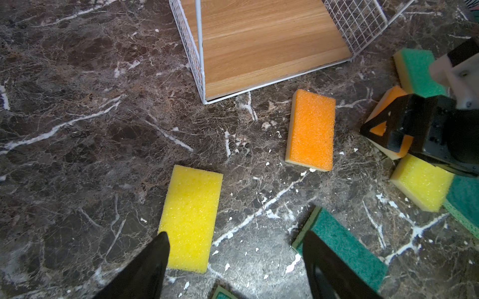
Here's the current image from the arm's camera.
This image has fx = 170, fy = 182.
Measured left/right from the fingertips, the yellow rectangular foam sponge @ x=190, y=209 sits 6 centimeters to the left.
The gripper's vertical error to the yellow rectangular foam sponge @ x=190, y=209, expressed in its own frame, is 8 centimeters down.
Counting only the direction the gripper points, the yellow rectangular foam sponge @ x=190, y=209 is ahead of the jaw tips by 10 centimeters.
